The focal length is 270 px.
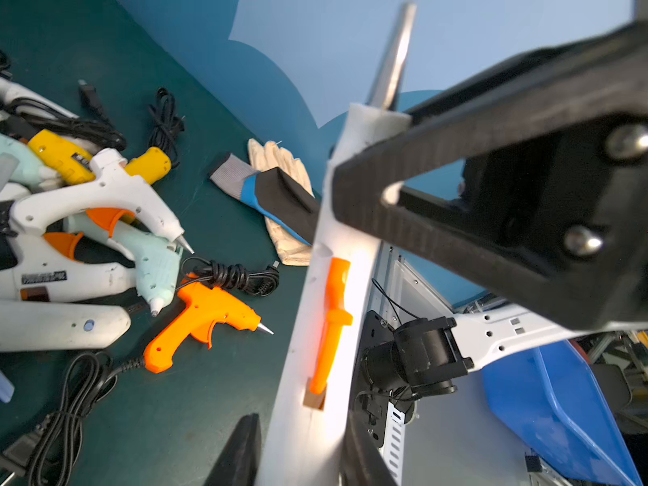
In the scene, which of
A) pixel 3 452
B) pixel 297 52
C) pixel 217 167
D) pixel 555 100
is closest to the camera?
pixel 555 100

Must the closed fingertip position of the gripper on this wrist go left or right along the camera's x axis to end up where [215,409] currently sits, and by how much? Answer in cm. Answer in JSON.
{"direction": "left", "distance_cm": 10.7}

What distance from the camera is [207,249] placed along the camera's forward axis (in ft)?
1.138

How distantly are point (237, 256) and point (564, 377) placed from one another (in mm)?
918

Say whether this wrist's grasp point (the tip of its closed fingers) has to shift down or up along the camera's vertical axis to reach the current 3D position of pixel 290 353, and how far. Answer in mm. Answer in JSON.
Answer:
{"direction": "up", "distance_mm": 25}

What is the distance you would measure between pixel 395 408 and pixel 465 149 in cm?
44.8

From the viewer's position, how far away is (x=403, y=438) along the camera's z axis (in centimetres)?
40.7

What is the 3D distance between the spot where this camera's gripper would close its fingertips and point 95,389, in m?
0.222

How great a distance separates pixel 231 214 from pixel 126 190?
0.150 m

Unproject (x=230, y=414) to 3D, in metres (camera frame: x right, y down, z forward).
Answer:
(-0.100, 0.171, 0.273)

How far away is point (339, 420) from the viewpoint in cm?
7.5

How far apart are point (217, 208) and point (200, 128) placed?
0.145m

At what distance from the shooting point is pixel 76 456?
0.186 m

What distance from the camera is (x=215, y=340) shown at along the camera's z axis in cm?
29.9

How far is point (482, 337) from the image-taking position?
33.4 cm

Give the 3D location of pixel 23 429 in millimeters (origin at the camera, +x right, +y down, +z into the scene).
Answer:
(-226, 130, 179)

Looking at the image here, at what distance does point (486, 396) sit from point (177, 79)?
0.846 m

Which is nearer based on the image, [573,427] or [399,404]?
[399,404]

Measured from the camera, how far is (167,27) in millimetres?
491

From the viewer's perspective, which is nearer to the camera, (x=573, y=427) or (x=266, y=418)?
(x=266, y=418)

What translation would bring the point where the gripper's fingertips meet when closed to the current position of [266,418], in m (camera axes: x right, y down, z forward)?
(-0.060, 0.131, 0.204)

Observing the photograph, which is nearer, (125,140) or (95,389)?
(95,389)

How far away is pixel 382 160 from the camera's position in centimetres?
7.4

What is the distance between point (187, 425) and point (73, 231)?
0.209 m

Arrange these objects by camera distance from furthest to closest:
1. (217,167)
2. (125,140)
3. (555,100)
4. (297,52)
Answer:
1. (297,52)
2. (217,167)
3. (125,140)
4. (555,100)

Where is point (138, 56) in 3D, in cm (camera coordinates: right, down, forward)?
(-29.3, -27.3, 42.6)

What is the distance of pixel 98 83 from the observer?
1.173ft
